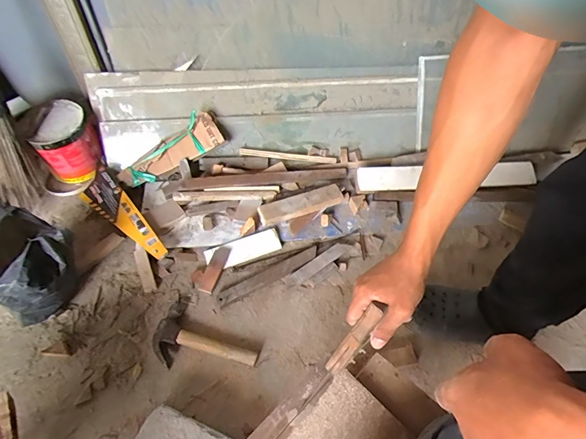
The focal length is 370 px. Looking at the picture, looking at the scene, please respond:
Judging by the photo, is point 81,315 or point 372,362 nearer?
point 372,362

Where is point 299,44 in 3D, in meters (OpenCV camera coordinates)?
(0.017, -0.451, 0.959)

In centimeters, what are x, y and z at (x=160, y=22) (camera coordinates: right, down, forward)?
(-31.6, -47.0, 89.0)

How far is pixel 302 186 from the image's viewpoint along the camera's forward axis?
1.015 meters

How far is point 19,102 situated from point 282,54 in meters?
0.649

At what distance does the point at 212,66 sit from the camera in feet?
3.210

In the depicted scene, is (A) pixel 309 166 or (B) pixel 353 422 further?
(A) pixel 309 166

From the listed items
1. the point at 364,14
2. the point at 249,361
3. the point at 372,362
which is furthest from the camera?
the point at 364,14

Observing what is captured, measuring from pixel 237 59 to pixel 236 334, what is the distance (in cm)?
70.5

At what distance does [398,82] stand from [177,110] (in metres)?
0.603

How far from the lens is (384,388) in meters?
0.546

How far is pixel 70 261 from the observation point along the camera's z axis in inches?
29.32

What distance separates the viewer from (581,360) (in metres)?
0.799

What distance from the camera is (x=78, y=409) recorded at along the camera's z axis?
695 millimetres

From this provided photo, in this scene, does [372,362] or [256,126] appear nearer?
[372,362]

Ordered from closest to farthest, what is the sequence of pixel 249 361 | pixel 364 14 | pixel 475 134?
pixel 475 134 < pixel 249 361 < pixel 364 14

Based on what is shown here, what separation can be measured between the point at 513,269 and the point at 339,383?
1.269 ft

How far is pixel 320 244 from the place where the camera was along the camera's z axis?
3.048 feet

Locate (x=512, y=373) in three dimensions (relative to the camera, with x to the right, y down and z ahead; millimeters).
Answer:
(120, 84, 204)

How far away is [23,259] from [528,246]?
895 mm

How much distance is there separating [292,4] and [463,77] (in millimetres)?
691

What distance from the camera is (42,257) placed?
2.298 feet

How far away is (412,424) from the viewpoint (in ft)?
1.673
